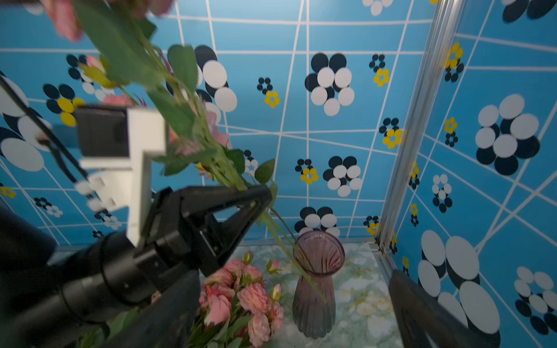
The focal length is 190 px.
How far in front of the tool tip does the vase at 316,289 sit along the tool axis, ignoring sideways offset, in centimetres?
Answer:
16.4
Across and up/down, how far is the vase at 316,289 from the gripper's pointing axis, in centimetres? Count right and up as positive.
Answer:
4.7, -25.1
